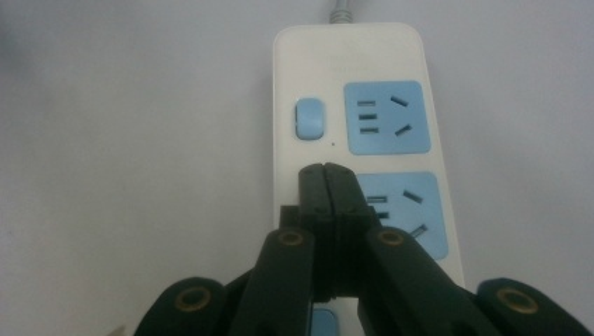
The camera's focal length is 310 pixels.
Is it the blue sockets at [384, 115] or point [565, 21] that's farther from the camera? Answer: Point [565, 21]
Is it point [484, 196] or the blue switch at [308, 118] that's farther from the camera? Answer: Point [484, 196]
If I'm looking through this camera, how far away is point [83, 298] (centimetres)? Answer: 14 centimetres
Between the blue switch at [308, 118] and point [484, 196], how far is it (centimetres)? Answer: 10 centimetres
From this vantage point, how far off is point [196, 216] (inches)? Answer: 6 inches
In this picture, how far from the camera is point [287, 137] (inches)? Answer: 5 inches
